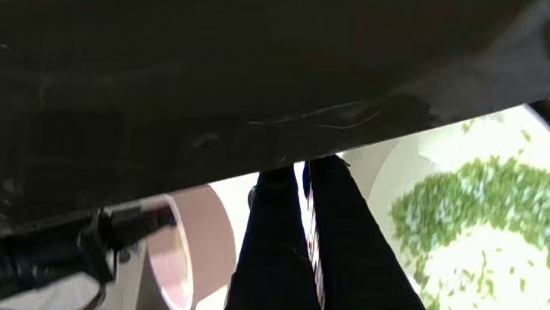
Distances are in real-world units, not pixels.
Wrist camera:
**Judging from the image, how far is the spot at (32, 80) from the spot at (37, 193)?**
2.2 cm

**camera to the spot at (32, 80) distance pls**
9.5 cm

**So how far away from us is the spot at (37, 193) in this picture?**
9.3 cm

